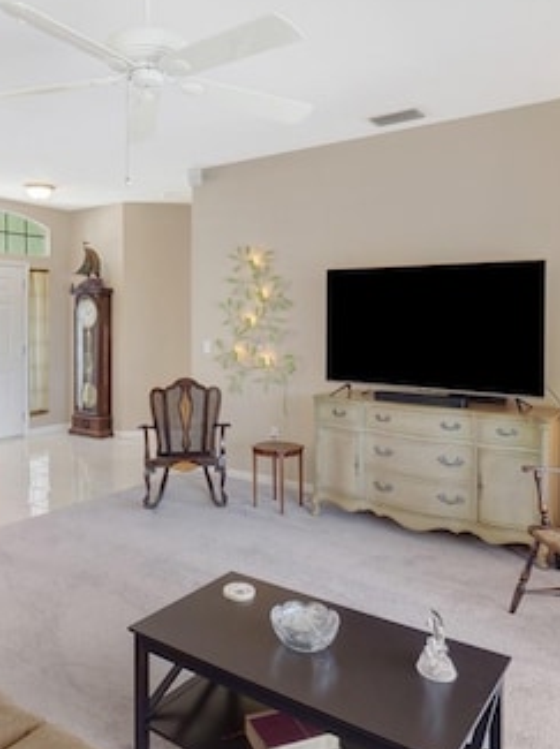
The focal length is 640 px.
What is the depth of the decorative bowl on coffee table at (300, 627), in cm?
189.7
